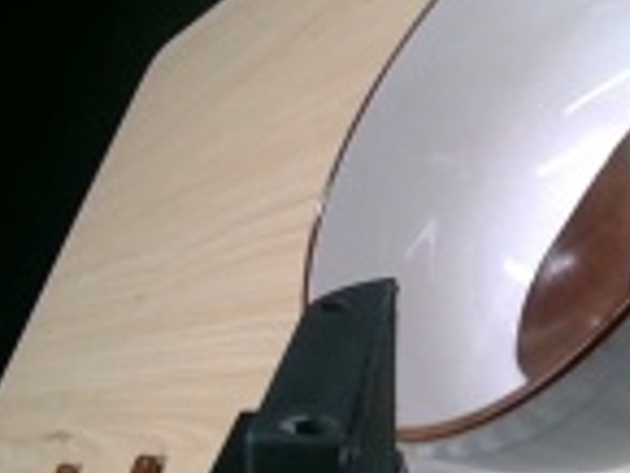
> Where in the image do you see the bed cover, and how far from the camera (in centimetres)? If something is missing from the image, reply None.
None
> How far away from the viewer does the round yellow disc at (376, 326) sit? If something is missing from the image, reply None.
None
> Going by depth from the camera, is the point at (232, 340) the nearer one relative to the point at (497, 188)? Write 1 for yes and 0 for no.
0
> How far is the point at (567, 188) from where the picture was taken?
20.1 centimetres
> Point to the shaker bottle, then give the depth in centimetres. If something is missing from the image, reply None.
None
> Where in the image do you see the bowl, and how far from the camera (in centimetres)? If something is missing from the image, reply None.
(553, 175), 20.2 centimetres
